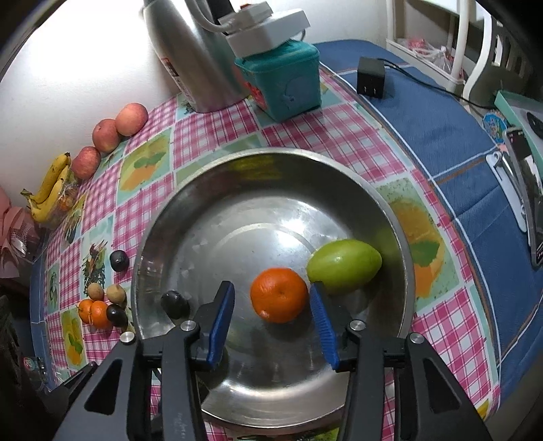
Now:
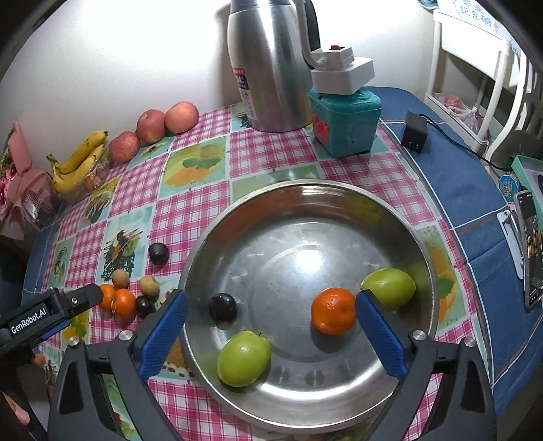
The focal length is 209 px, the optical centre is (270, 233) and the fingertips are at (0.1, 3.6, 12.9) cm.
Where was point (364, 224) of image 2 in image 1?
[312, 189]
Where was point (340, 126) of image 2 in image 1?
[270, 86]
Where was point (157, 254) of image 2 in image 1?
[117, 261]
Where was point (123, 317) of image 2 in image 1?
[103, 328]
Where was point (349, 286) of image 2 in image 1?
[299, 265]
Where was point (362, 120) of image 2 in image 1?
[294, 74]
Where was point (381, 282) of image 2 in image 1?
[332, 258]
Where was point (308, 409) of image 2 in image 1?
[271, 406]
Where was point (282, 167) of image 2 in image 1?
[222, 145]
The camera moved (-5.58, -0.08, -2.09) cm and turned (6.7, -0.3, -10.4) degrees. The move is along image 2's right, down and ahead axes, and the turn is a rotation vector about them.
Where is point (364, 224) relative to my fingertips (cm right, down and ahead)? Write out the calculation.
In image 1: (312, 189)
Lens distortion: too large to triangulate
Depth: about 19.9 cm
Right of the camera: about 9.6 cm
Down from the camera: about -1.0 cm
Offset = (right, down, depth) - fingertips = (9.6, -1.0, 19.9) - (0.1, 3.6, 12.9) = (9.5, -4.6, 7.0) cm
Would closing now pinch that exact spot? no
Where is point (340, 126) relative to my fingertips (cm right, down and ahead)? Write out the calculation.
In image 1: (270, 86)
Lens distortion: too large to triangulate
Depth: about 21.5 cm
Right of the camera: about 8.3 cm
Down from the camera: about -12.8 cm
Offset = (right, down, depth) - fingertips = (8.3, -12.8, 21.5) - (0.1, 3.6, 12.9) = (8.2, -16.4, 8.6) cm
Would closing now pinch that exact spot? no
